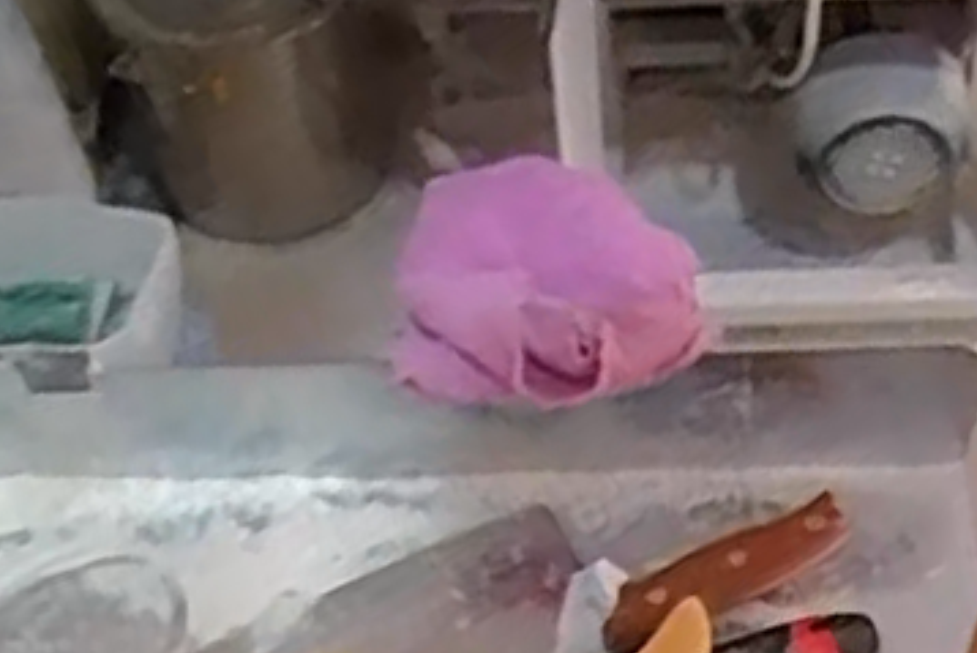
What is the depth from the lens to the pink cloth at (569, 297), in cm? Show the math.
Edge pixels: (396, 281), (697, 281)
Real size across the view ≈ 13.3 cm
Size in pixels = 697 - 396 = 301 px
Focal length ≈ 1620 px
Distance from the camera = focal length * real size / size in pixels = 1620 * 13.3 / 301 = 71.6 cm
